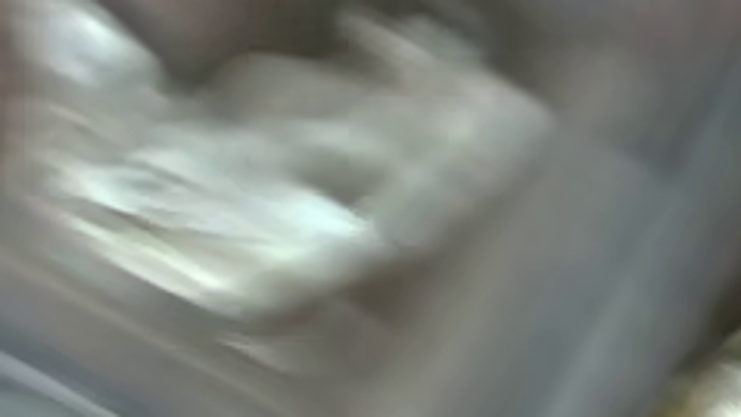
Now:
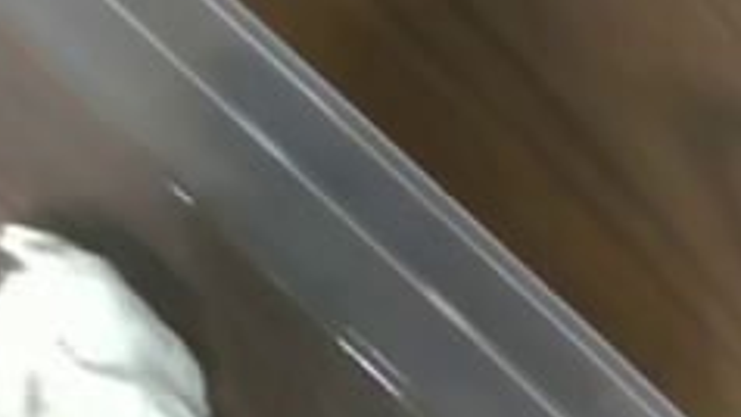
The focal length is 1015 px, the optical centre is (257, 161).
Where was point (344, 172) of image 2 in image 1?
out of view
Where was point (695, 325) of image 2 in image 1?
out of view
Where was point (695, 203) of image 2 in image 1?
out of view
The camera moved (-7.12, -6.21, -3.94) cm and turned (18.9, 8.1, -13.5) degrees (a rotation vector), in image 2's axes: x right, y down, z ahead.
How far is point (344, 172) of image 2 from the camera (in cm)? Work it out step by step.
Same point in image 1: out of view, so can't triangulate
Depth by eye ≈ 22.6 cm
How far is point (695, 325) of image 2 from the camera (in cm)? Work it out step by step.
Same point in image 1: out of view, so can't triangulate
Depth by eye ≈ 32.1 cm
